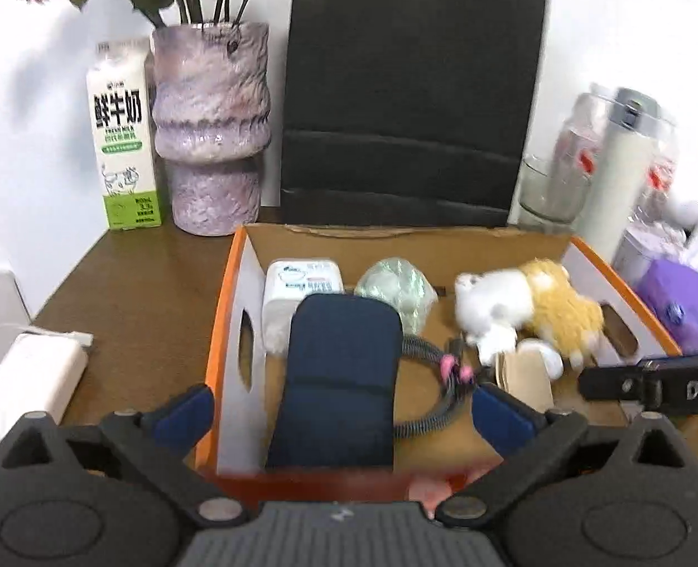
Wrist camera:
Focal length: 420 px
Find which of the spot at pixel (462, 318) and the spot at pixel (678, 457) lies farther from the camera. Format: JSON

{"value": "spot at pixel (462, 318)"}

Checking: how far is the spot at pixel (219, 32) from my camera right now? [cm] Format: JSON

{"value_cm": 32.2}

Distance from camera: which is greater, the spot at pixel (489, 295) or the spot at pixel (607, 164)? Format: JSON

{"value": "spot at pixel (607, 164)"}

